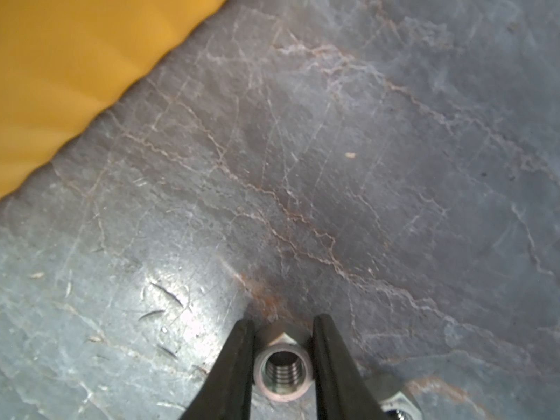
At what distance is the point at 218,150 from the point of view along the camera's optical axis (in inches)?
3.61

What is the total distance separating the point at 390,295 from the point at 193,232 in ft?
0.28

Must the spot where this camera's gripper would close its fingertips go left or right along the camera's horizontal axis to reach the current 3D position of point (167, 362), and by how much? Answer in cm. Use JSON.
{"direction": "left", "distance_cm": 4.9}

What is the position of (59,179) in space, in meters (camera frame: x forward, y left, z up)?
(0.092, 0.085, 0.011)

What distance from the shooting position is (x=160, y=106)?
0.09 meters

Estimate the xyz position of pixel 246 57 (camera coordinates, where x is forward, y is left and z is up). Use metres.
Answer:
(0.088, 0.012, 0.054)

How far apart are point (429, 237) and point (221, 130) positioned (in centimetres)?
9.4

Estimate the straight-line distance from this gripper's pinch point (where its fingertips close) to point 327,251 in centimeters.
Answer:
3.7

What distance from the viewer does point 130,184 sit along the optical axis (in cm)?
9.3

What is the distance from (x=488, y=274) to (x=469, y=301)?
1.3 cm

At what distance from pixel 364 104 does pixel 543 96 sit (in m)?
0.07

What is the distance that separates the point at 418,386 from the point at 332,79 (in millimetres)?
127

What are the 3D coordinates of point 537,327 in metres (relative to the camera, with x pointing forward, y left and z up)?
(0.102, -0.113, -0.048)

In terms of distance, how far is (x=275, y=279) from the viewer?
0.10 meters

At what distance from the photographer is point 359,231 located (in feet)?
0.32

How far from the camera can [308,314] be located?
10.0 cm

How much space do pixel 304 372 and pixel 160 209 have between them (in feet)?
0.27

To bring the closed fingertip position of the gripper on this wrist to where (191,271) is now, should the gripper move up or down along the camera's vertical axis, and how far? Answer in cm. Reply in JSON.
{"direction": "up", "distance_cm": 2.5}

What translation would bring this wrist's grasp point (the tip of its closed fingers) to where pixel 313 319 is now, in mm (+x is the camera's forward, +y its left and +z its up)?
(4, -12, 6)

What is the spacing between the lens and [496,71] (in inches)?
3.57

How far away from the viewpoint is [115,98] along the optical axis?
8.7 cm

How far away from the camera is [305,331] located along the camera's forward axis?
9.8 cm
